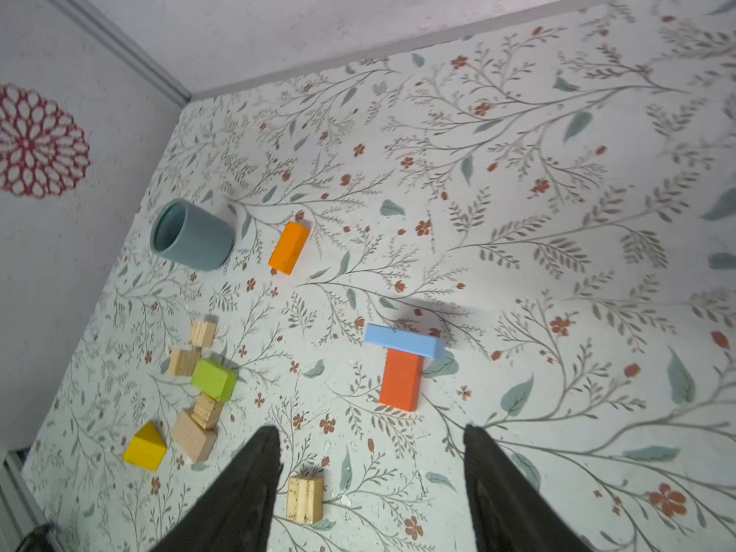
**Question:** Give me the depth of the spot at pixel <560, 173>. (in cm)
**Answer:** Approximately 26.1 cm.

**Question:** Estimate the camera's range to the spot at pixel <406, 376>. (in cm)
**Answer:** Approximately 26.0 cm.

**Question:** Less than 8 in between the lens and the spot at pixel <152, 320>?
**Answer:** No.

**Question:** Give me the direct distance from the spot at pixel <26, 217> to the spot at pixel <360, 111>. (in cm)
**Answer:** Approximately 62.1 cm.

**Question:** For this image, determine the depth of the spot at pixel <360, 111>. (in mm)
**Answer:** Approximately 402 mm.

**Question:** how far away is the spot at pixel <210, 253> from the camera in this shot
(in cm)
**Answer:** Approximately 41.8 cm.

